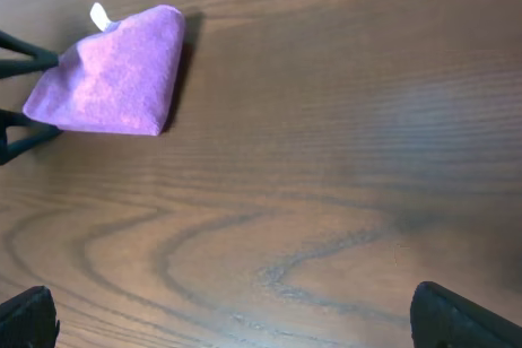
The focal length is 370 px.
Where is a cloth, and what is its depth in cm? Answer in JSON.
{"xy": [102, 94], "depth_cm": 33.2}
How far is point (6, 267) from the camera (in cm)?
37.8
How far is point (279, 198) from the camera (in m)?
0.265
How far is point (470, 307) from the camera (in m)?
0.076
